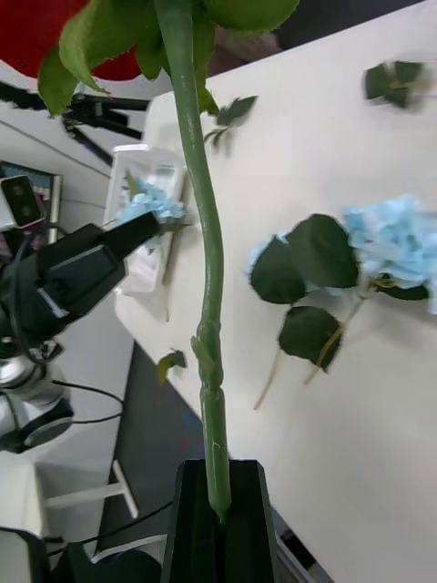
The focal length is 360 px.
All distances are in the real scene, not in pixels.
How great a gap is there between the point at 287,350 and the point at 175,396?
2.021 m

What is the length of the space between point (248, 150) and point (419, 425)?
53.8cm

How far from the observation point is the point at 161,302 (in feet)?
3.177

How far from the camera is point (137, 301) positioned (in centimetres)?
111.4

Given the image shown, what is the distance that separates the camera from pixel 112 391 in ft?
10.047

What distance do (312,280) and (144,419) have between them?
2701 mm

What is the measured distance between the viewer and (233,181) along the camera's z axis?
72.4 cm

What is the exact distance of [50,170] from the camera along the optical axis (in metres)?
2.293

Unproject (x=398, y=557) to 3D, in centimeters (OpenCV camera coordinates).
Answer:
(21.0, 30.3, 40.4)

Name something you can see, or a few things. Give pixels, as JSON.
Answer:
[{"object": "red flower", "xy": [196, 181]}]

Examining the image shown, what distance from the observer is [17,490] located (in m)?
2.806

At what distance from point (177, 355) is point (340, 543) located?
0.499 metres

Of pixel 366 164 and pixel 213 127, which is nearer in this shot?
pixel 366 164

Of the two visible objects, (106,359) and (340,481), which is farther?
(106,359)

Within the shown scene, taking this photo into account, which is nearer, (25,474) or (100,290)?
(100,290)

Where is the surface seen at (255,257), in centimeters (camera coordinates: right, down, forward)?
(6.1, -5.2, 52.5)

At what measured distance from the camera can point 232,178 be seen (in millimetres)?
728

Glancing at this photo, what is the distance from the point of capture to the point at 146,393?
280.2cm
